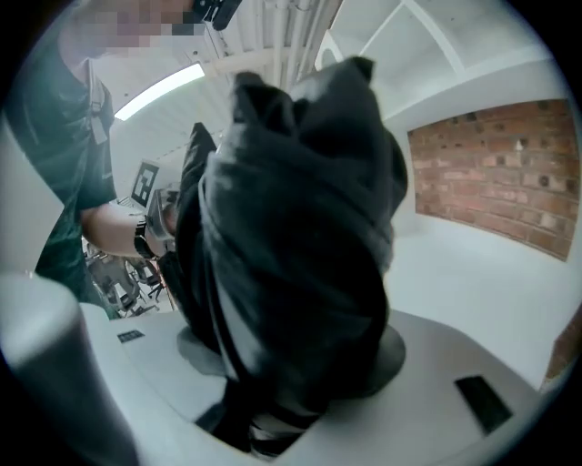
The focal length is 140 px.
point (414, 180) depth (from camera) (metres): 0.528
